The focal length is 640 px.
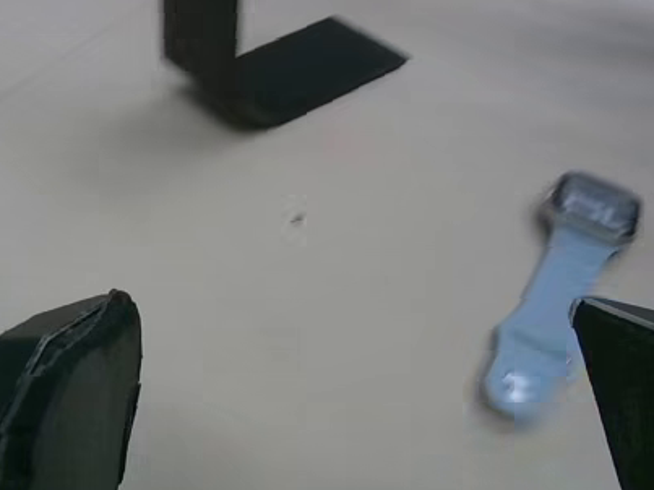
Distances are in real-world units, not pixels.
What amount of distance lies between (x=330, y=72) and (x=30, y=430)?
27.6cm

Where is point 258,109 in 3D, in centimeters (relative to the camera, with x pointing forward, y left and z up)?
(28.4, 3.0, 6.0)

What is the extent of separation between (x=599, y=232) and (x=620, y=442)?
0.562 feet

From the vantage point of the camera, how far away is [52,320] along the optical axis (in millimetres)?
79

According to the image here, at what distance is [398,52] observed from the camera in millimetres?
331

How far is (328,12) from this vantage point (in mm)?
361

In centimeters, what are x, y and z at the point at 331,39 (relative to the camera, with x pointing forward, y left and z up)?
(33.2, -0.2, 10.5)

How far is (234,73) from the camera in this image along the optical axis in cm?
26.5

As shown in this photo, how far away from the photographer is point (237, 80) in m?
0.27

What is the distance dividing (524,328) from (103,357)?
0.17 m

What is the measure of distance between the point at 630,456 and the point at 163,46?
0.801 ft

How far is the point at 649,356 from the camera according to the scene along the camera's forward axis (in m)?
0.08

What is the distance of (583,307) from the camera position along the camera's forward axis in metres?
0.10

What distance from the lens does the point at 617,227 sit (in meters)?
0.24

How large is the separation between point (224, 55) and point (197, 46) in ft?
0.04

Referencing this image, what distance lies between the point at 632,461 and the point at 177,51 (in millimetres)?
239

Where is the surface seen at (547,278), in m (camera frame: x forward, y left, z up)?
(0.234, -0.080, -0.012)

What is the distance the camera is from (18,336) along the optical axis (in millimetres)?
71
